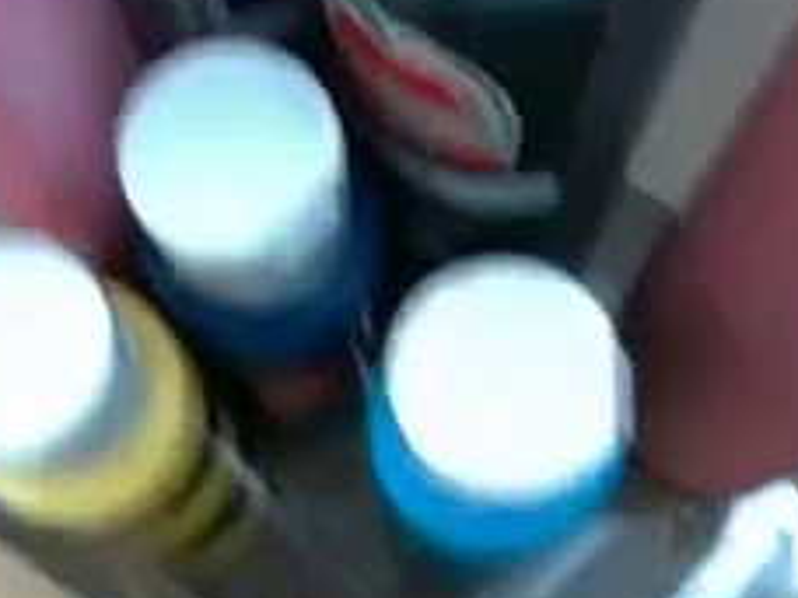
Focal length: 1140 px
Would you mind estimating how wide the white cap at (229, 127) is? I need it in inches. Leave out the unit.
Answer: 1.1
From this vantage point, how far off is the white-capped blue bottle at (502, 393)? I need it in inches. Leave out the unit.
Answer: 5.1
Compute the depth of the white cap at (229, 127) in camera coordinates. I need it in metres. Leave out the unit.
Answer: 0.137
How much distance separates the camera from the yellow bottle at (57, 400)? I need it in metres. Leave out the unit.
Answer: 0.131
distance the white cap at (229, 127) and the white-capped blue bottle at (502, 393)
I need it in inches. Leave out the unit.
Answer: 1.8
